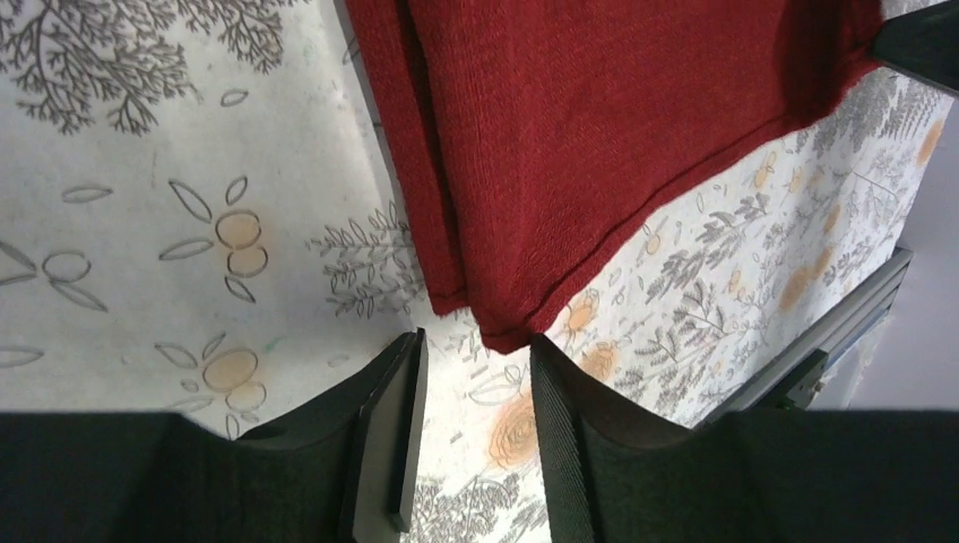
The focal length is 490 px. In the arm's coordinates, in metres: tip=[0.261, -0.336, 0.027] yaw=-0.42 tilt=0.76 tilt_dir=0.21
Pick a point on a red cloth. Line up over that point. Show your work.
Red cloth: at (568, 108)
Spot straight below the gripper: (448, 318)
Offset right in the image ≈ 0.039 m
Offset up in the image ≈ 0.064 m
Image right, in the arm's axes = (cos(yaw), sin(yaw)) = (cos(-0.42), sin(-0.42)) = (0.913, -0.408)
Image up, in the arm's axes = (-sin(yaw), cos(yaw)) = (0.408, 0.913)
Move = offset right · image right + offset up · image up = 0.039 · (0.913, -0.408) + 0.064 · (0.408, 0.913) = (0.062, 0.043) m
New position = tip + move = (0.261, -0.336) + (0.062, 0.043) = (0.323, -0.293) m
Length of the move = √(0.062² + 0.043²) = 0.075 m
Already lined up (within 0.02 m)? 0.075 ≥ 0.02, so no
